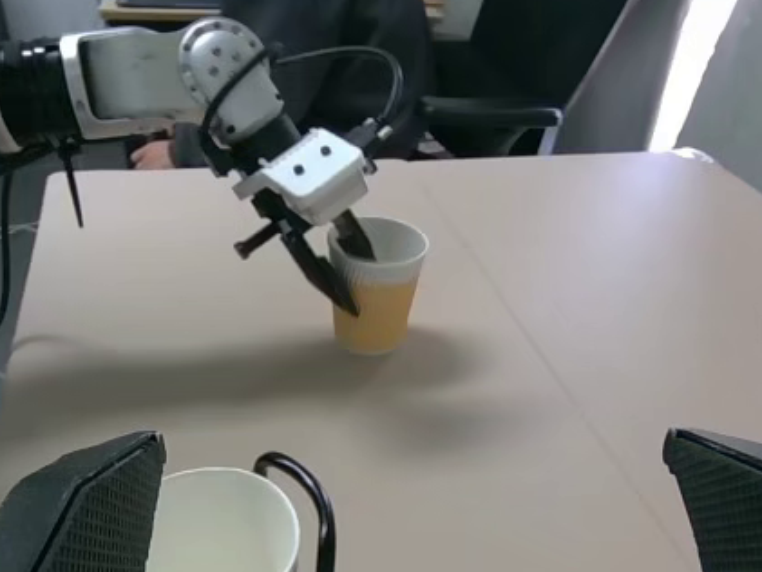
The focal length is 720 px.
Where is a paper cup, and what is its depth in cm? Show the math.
Location: (384, 294)
Edge pixels: (378, 218), (378, 353)
Size in pixels = 353 - 218 = 135 px
Actual size ≈ 9.9 cm
Distance = focal length · actual size / size in pixels = 720 · 9.9 / 135 = 52.8 cm
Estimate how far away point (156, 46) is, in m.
0.42
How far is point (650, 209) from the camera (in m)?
0.76
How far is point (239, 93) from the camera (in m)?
0.42
